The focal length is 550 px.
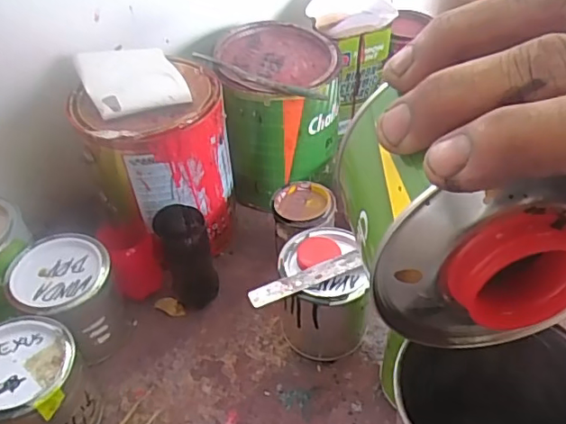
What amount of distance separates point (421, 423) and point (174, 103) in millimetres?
432

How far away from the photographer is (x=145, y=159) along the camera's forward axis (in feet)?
1.926

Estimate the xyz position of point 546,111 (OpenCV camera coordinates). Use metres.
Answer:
(0.068, -0.026, 0.139)

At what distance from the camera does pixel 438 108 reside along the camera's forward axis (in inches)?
6.26

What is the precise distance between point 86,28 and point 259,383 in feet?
1.509

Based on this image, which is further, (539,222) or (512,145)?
(539,222)

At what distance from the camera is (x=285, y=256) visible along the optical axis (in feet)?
1.883

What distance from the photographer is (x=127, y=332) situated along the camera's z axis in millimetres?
649

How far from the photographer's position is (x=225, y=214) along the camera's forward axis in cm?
70.5

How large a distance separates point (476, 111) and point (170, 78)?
19.95 inches

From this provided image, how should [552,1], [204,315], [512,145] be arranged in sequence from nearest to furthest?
[512,145] < [552,1] < [204,315]

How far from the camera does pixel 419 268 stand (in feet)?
0.599

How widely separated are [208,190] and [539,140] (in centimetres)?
53.5

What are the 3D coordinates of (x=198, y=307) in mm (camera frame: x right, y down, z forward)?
(-101, 115, 665)

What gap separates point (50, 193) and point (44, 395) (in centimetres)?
33.9

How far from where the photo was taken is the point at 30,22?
0.636 m

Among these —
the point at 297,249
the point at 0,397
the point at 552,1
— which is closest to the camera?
the point at 552,1

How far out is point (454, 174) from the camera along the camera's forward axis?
0.487ft

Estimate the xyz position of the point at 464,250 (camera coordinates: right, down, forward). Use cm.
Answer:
(6.0, 1.3, 17.8)

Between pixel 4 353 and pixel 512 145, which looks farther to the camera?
pixel 4 353

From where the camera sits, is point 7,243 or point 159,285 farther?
point 159,285

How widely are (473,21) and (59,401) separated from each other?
0.467m

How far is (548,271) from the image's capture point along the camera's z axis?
0.173m
